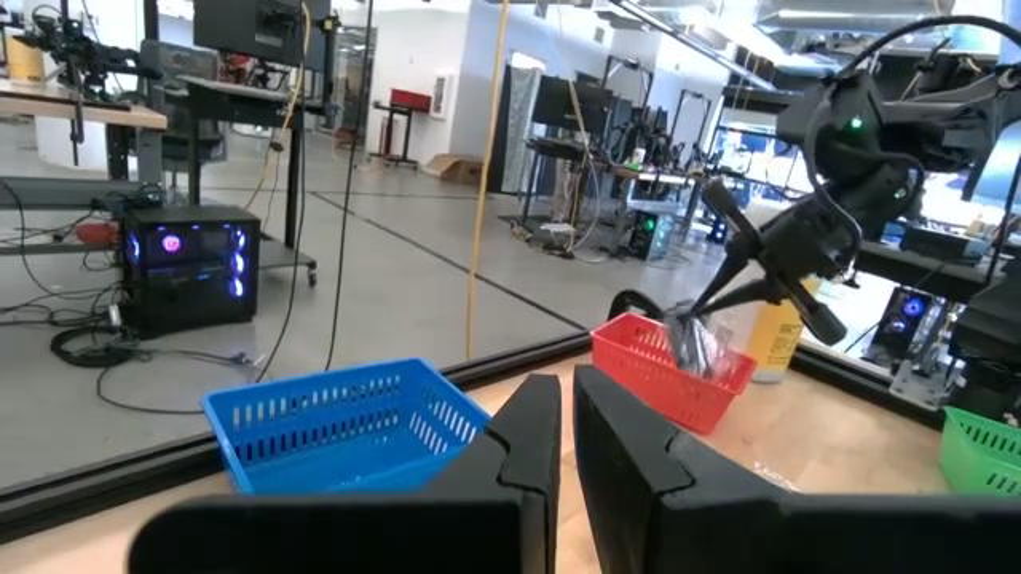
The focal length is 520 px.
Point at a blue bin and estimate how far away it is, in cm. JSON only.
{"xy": [362, 428], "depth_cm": 37.9}
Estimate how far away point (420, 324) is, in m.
2.63
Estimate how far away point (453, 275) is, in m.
3.47
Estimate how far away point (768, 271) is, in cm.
45.9
